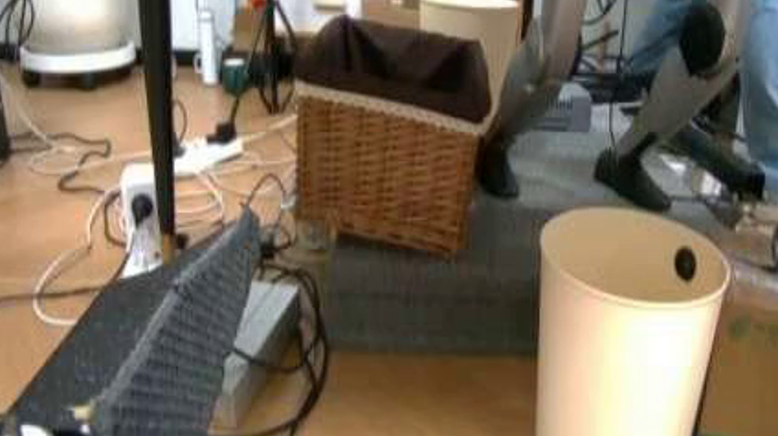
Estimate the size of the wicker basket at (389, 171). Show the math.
True size ≈ 29.3 cm
Endpoints: (297, 153), (470, 188)
Size in the image = √((470 - 297)² + (188 - 153)²) = 177 px
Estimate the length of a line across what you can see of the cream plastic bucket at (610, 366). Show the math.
True size ≈ 19.2 cm
Endpoints: (540, 364), (705, 369)
Size in the image = √((705 - 540)² + (369 - 364)²) = 165 px
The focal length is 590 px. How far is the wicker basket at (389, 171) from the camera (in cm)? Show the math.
Distance from the camera = focal length · true size / size in the image = 590 · 29.3 / 177 = 97.7 cm
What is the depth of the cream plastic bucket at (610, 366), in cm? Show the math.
Distance from the camera = focal length · true size / size in the image = 590 · 19.2 / 165 = 68.7 cm
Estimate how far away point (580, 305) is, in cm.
66.4
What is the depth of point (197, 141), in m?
1.714
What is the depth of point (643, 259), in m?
0.823
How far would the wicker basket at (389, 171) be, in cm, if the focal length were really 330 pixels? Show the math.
Distance from the camera = focal length · true size / size in the image = 330 · 29.3 / 177 = 54.6 cm
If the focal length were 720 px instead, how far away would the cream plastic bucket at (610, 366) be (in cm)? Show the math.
Distance from the camera = focal length · true size / size in the image = 720 · 19.2 / 165 = 83.8 cm
